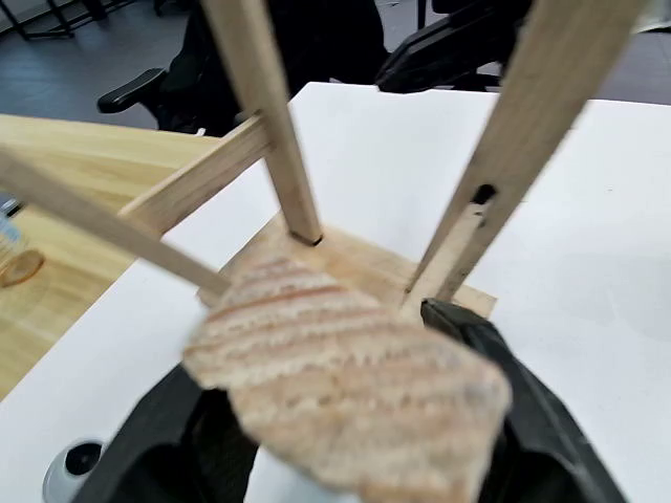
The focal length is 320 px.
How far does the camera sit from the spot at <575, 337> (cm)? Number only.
26.0
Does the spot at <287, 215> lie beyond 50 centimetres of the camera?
no
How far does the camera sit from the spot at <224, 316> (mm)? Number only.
67
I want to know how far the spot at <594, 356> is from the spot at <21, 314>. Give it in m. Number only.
0.575
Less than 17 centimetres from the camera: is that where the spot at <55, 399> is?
no
